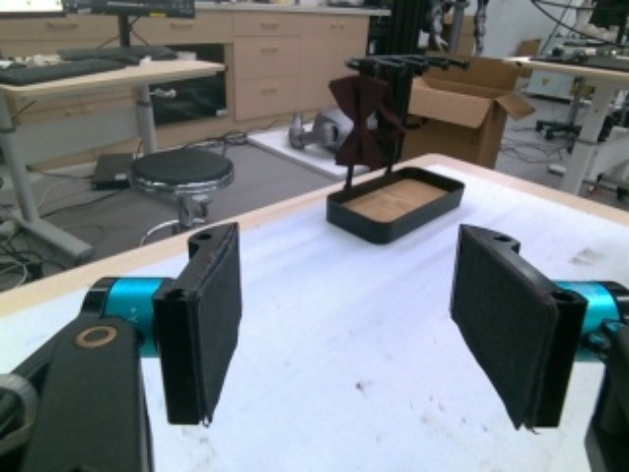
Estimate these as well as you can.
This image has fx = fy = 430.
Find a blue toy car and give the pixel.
I don't see the blue toy car anywhere in the frame.
In this picture, how far from the camera is point column 20, row 229?
167.4 centimetres
Locate any tray with one point.
column 396, row 203
